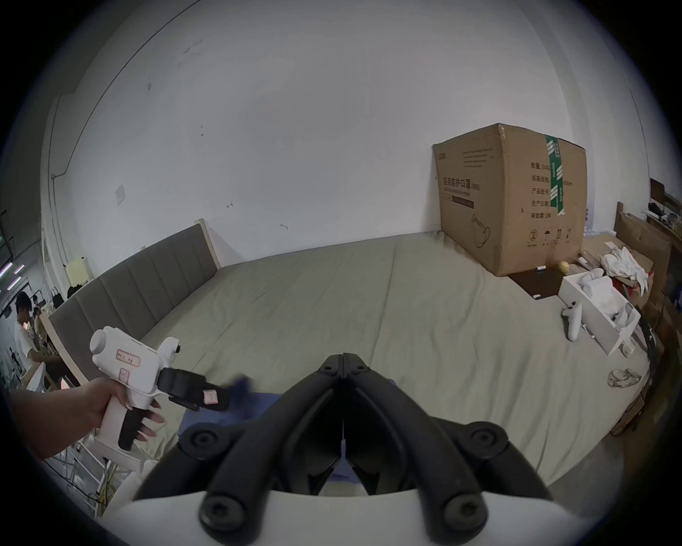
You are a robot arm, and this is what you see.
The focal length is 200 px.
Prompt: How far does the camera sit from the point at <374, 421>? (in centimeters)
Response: The camera is 6.2cm from the point at <374, 421>.

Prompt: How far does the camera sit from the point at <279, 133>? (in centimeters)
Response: The camera is 91.6cm from the point at <279, 133>.

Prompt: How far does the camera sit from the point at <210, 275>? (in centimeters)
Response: The camera is 117.6cm from the point at <210, 275>.

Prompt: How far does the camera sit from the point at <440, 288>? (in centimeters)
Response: The camera is 57.5cm from the point at <440, 288>.

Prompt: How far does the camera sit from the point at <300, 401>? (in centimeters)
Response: The camera is 6.7cm from the point at <300, 401>.

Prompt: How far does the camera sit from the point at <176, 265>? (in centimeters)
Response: The camera is 89.5cm from the point at <176, 265>.

